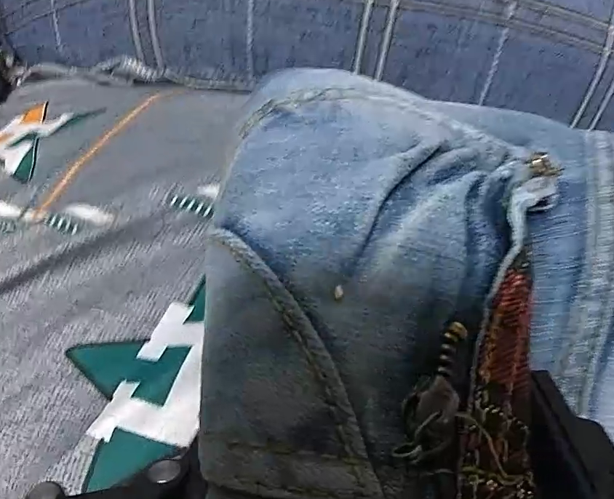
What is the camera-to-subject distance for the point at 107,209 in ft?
0.648

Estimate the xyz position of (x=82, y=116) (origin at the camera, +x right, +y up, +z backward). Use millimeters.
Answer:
(-145, 82, -252)

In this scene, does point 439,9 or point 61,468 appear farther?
point 439,9

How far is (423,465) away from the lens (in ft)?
0.268

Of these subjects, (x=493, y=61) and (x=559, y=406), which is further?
(x=493, y=61)

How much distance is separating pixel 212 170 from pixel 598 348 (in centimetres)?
18.4

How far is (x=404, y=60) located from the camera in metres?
0.251

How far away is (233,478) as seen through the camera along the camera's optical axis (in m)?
0.081

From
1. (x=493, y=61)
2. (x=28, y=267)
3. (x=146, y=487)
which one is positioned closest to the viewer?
(x=146, y=487)

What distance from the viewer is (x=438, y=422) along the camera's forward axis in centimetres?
8.3

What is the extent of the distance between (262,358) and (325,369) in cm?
1.3

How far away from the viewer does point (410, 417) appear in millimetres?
85

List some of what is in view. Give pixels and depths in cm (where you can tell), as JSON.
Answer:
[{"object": "zipper", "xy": [439, 397], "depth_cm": 8.4}, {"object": "folded jeans", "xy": [401, 281]}, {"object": "grey star-print bedspread", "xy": [1, 281]}]

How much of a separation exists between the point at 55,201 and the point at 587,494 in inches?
9.21

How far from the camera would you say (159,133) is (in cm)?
24.0

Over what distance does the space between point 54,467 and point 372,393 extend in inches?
4.51

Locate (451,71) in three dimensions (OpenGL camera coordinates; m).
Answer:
(0.084, 0.110, -0.250)

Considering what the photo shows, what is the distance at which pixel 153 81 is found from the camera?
0.282 metres
